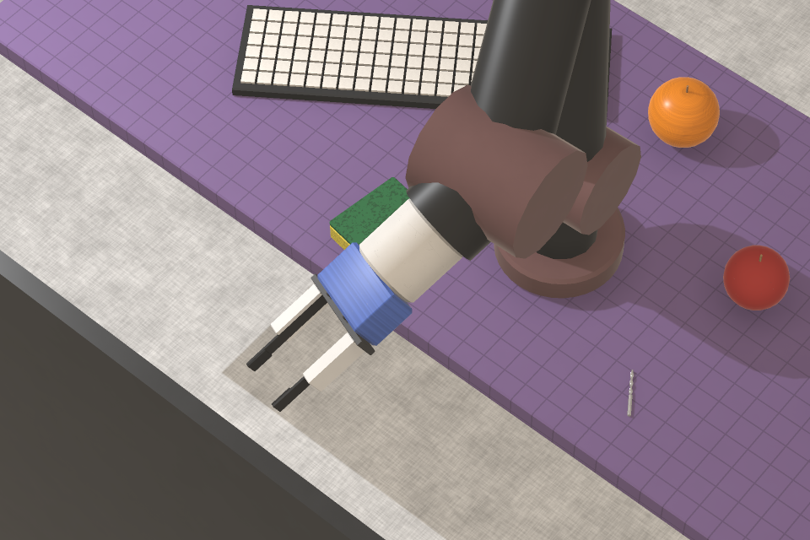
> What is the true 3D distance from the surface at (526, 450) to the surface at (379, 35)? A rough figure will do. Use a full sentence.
Going straight from the surface at (526, 450) to the surface at (379, 35) covers 0.8m.
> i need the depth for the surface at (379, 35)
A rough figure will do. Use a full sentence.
The z-distance from the camera to the surface at (379, 35) is 2.5m.
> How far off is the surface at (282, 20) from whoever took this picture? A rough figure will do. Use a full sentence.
The estimated depth of the surface at (282, 20) from the camera is 2.6m.
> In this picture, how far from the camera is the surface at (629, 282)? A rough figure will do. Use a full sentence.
In camera coordinates, the surface at (629, 282) has a depth of 2.4m.
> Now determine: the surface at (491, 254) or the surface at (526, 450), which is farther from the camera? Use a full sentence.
Checking the surface at (491, 254) against the surface at (526, 450), the farther from the camera turns out to be the surface at (526, 450).
